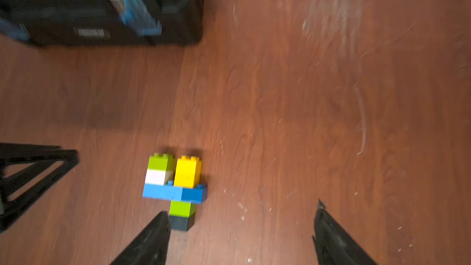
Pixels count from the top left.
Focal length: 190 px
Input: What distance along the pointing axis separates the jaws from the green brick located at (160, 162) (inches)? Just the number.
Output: 6.9
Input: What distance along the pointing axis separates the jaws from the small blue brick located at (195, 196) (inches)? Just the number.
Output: 5.7
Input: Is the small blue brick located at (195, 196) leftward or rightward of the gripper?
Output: left
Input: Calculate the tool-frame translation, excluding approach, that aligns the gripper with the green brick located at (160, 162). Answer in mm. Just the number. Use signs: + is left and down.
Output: (139, 111)
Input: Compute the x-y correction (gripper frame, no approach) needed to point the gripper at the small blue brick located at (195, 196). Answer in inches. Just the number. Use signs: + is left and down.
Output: (3.2, 5.7)
